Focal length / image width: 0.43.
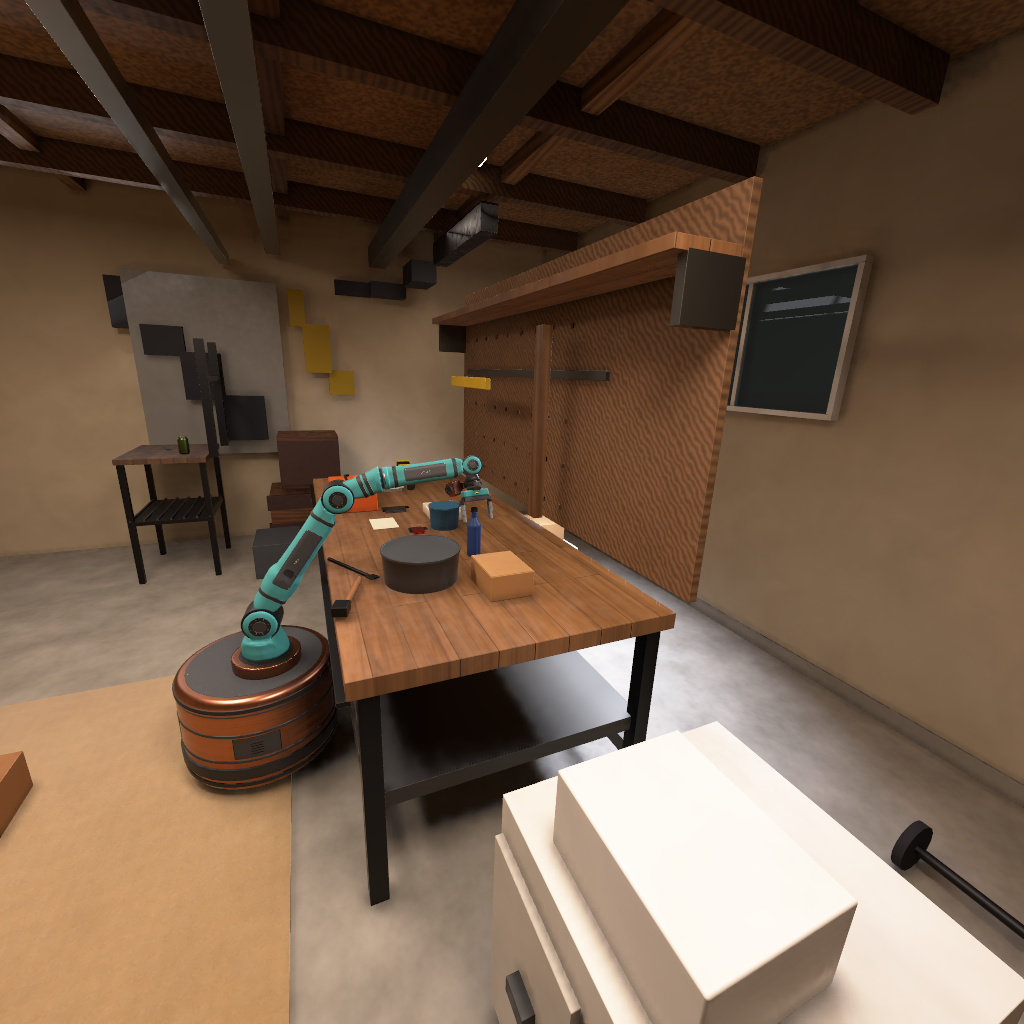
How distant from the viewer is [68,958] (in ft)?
4.342

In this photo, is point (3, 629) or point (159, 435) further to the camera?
point (159, 435)

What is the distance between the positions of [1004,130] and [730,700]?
2693 mm

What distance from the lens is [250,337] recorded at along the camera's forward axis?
162.77 inches

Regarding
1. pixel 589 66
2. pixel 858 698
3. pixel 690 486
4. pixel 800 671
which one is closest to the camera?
pixel 690 486

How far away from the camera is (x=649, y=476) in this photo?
1798 millimetres

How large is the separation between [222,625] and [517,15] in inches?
132.40

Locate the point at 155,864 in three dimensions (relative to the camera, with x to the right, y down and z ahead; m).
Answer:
(-1.193, 1.180, 1.580)

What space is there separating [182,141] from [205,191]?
0.397m

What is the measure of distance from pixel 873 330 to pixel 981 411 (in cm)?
61.0

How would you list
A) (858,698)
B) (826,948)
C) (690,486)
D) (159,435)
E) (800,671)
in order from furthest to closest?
(159,435) → (800,671) → (858,698) → (690,486) → (826,948)

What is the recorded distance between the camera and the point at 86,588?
349.6 cm

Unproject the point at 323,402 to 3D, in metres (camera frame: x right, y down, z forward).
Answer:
(-1.862, -1.081, 4.662)

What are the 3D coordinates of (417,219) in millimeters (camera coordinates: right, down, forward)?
(-596, -1844, 2977)

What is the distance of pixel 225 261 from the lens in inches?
152.39

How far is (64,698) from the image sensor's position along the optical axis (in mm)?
2335

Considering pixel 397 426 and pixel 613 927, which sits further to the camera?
pixel 397 426

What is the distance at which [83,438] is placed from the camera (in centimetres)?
399.4

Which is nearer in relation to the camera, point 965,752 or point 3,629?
point 965,752

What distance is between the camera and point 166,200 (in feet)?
12.474

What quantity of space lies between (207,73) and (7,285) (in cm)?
274.7

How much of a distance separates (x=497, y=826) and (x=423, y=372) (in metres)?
4.244

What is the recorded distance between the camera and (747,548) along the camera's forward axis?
3.076m
